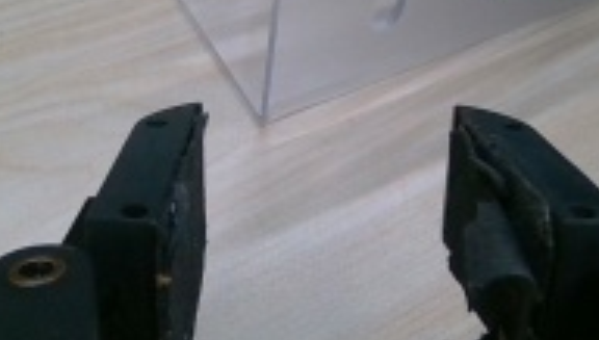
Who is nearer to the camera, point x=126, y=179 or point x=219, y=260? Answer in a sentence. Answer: Point x=126, y=179 is nearer the lens.
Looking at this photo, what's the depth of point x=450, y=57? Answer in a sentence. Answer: I'd estimate 21.7 centimetres.
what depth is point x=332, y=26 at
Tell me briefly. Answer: Approximately 17.3 centimetres.
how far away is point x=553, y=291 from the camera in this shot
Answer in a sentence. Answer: I'd estimate 7.9 centimetres.
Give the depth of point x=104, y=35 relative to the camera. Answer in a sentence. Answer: The camera is 20.7 centimetres from point x=104, y=35.
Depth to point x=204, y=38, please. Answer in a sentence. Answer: I'd say 21.0 centimetres.
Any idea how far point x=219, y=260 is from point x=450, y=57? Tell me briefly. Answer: Estimated: 10.2 centimetres.
